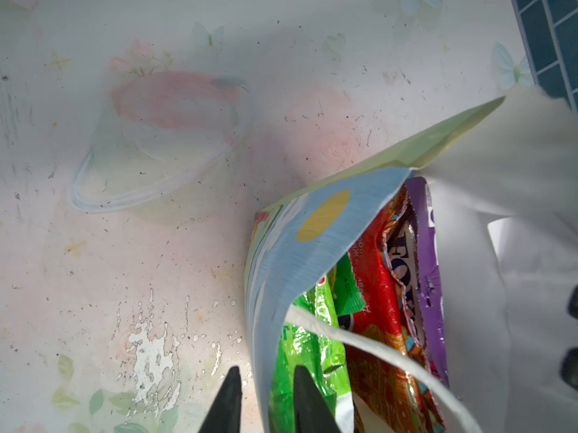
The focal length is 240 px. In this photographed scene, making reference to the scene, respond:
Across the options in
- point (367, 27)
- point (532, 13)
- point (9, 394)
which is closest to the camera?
point (9, 394)

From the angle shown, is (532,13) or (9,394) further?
(532,13)

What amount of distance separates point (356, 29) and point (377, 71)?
0.070m

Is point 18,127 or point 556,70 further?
point 556,70

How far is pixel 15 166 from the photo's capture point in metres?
0.265

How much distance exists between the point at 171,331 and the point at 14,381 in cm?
17.9

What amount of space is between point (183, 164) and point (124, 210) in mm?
93

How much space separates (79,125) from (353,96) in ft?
1.274

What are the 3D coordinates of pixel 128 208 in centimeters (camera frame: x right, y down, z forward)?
(-20.8, -1.0, 29.5)

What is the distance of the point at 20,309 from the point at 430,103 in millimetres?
653

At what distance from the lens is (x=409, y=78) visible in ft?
1.452

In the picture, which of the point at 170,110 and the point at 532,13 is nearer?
the point at 170,110

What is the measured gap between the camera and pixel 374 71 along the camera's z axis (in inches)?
16.65

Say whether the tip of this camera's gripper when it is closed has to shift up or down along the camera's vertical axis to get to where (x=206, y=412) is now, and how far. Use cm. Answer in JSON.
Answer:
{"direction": "down", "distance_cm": 18.5}

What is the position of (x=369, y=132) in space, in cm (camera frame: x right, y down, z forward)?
(12.5, -12.3, 40.9)

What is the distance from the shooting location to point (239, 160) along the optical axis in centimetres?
34.3

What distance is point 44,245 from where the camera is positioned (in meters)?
0.265

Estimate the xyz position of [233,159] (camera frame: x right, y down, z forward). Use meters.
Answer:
(-0.080, -0.074, 0.340)

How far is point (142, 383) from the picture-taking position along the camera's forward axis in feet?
0.915

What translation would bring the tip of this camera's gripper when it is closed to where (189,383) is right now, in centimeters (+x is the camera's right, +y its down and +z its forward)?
(-12.2, 14.9, 20.3)

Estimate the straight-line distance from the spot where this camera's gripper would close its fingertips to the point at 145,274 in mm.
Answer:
268

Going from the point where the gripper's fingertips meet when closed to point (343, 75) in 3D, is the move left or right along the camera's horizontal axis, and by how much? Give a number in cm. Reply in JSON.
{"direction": "right", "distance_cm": 9.2}

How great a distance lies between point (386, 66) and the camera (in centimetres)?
43.1

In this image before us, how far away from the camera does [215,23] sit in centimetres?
35.4

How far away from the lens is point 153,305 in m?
0.292

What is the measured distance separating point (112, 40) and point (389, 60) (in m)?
0.415

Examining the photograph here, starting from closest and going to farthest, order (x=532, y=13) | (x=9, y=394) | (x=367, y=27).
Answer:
1. (x=9, y=394)
2. (x=367, y=27)
3. (x=532, y=13)
